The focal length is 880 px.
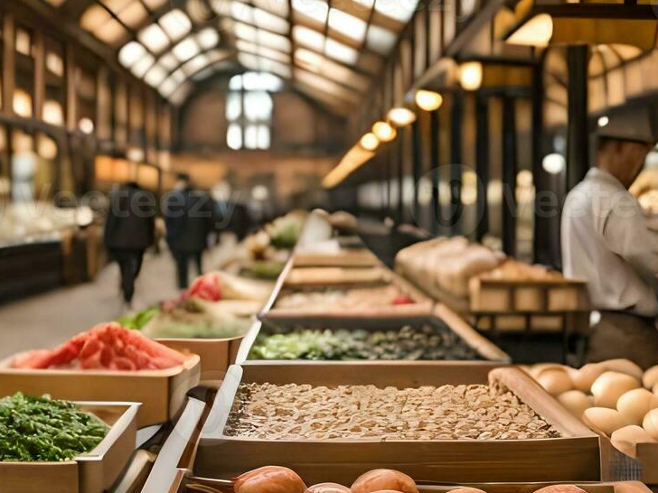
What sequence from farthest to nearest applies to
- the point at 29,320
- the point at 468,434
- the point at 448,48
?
the point at 29,320, the point at 448,48, the point at 468,434

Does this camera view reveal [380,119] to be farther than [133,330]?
Yes

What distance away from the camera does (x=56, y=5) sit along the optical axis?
15550 mm

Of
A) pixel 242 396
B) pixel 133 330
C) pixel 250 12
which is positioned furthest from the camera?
pixel 250 12

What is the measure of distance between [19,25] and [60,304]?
5549 millimetres

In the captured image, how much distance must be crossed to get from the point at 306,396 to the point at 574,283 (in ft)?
5.73

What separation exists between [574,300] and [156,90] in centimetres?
2592

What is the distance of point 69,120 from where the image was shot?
17.1 meters

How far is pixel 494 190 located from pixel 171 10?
12.3 m

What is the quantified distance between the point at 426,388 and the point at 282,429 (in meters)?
0.74

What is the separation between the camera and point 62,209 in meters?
15.8

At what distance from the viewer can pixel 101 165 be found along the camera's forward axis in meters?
20.2

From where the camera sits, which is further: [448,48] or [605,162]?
[448,48]

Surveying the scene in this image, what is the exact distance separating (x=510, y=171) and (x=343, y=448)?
24.7ft

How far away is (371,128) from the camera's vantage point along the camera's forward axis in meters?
13.8

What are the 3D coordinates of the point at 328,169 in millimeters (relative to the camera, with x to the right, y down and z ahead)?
(-49, -3096, 35216)

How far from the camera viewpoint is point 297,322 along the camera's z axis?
171 inches

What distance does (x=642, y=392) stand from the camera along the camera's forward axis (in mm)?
2671

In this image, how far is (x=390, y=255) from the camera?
1338cm

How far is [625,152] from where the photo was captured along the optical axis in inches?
164

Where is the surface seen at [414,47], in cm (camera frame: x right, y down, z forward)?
(106, -250, 1109)

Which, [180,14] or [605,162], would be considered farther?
[180,14]

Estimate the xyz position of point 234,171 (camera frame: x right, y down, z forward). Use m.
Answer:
(-3.76, -2.99, 34.62)
